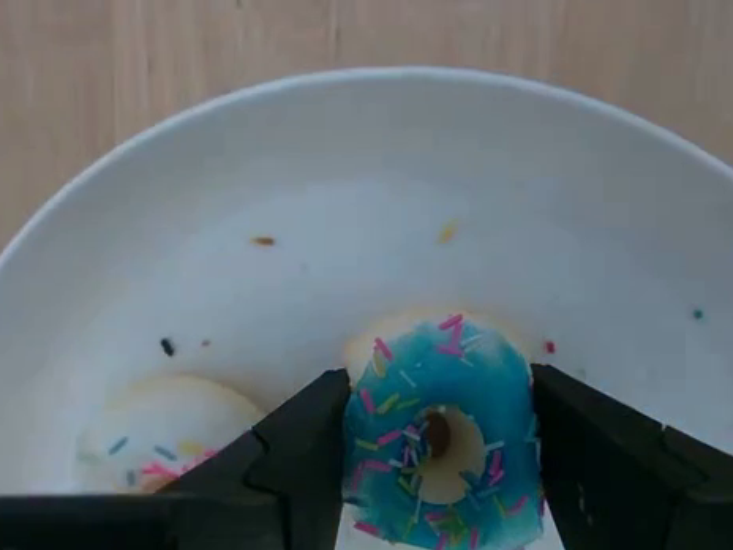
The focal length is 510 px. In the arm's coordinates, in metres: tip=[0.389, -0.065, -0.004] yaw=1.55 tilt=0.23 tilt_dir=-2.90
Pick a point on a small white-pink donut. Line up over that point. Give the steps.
Small white-pink donut: at (158, 448)
Going straight down, the gripper lands at: (433, 379)
Gap right in the picture ≈ -0.052 m
Gap up in the picture ≈ -0.008 m
Picture right, in the arm's axes = (cos(yaw), sin(yaw)) = (cos(1.55), sin(1.55)) = (0.021, 1.000)
Picture up, in the arm's axes = (-sin(yaw), cos(yaw)) = (-1.000, 0.021)
Move = gap right × picture right + gap up × picture up = -0.052 × (0.021, 1.000) + (-0.008) × (-1.000, 0.021) = (0.007, -0.052) m
Target = tip + move = (0.389, -0.065) + (0.007, -0.052) = (0.396, -0.117) m
Length of the move = √(0.007² + (-0.052)²) = 0.052 m
Lined up before the move (within 0.02 m)? 0.052 ≥ 0.02, so no
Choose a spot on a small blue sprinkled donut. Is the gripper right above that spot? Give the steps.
Small blue sprinkled donut: at (438, 430)
Going straight down, the gripper lands at: (433, 379)
Gap right in the picture ≈ 0.000 m
Gap up in the picture ≈ -0.004 m
Picture right, in the arm's axes = (cos(yaw), sin(yaw)) = (cos(1.55), sin(1.55)) = (0.021, 1.000)
Picture up, in the arm's axes = (-sin(yaw), cos(yaw)) = (-1.000, 0.021)
Move = gap right × picture right + gap up × picture up = 0.000 × (0.021, 1.000) + (-0.004) × (-1.000, 0.021) = (0.004, 0.000) m
Target = tip + move = (0.389, -0.065) + (0.004, 0.000) = (0.393, -0.065) m
Length of the move = √(0.004² + 0.000²) = 0.004 m
Lined up (within 0.02 m)? 0.004 < 0.02, so yes
